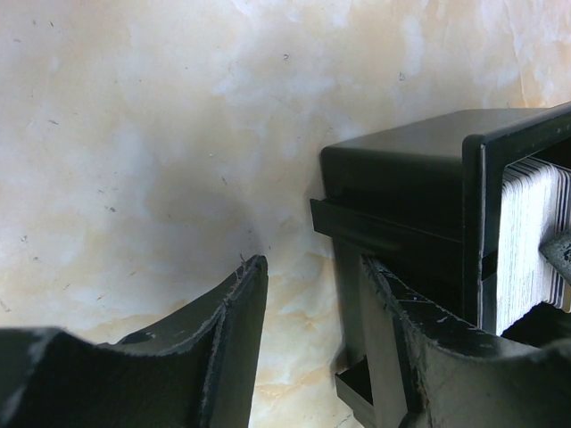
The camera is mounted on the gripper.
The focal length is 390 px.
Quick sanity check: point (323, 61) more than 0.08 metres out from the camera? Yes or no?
yes
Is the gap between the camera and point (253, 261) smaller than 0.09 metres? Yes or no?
no
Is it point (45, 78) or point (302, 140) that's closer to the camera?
point (45, 78)
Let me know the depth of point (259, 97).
0.140 metres
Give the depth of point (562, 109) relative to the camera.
0.111 metres
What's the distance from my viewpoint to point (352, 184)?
0.144 metres
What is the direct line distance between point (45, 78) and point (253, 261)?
0.080 metres
